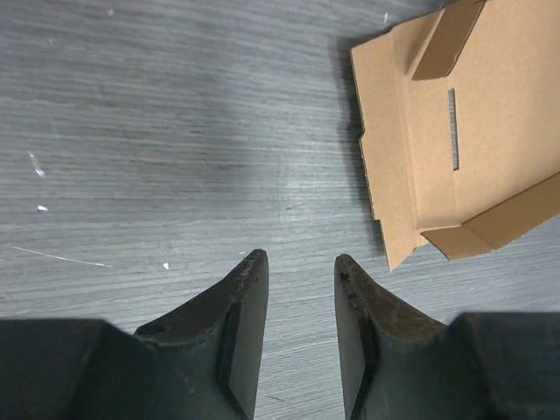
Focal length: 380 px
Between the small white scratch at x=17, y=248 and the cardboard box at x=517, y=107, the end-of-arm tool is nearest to the small white scratch.
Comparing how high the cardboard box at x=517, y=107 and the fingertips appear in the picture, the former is higher.
